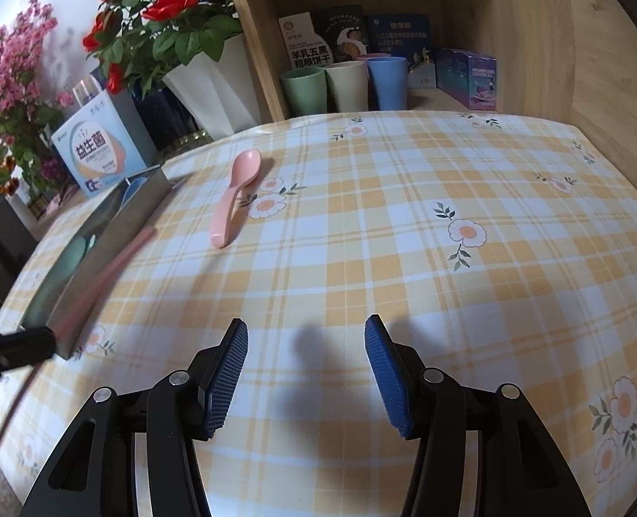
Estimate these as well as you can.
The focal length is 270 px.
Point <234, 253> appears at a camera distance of 21 cm.
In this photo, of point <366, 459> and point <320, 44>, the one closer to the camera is point <366, 459>.
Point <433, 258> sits 17 cm from the camera.
